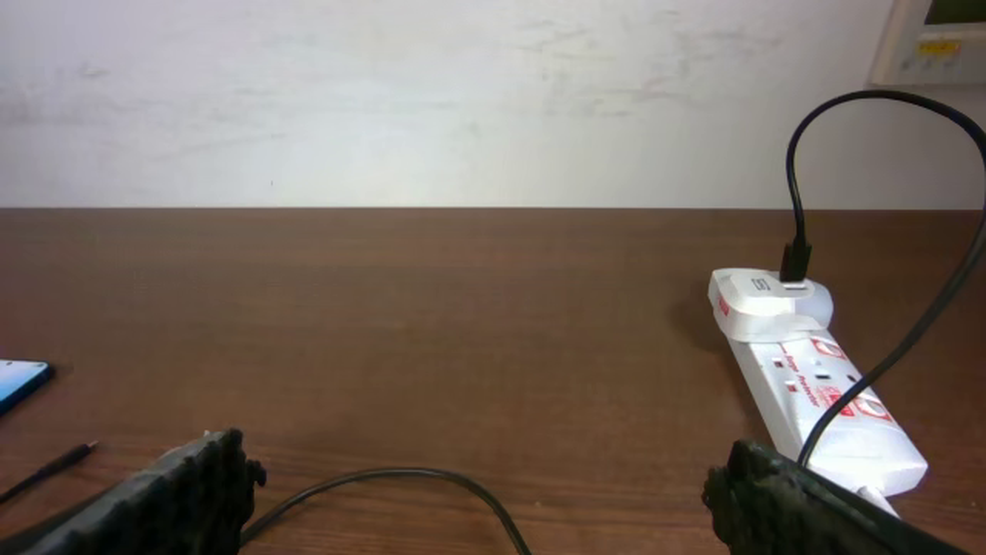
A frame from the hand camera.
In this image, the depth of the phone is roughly 37 centimeters.
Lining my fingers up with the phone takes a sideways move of 35 centimeters to the left.
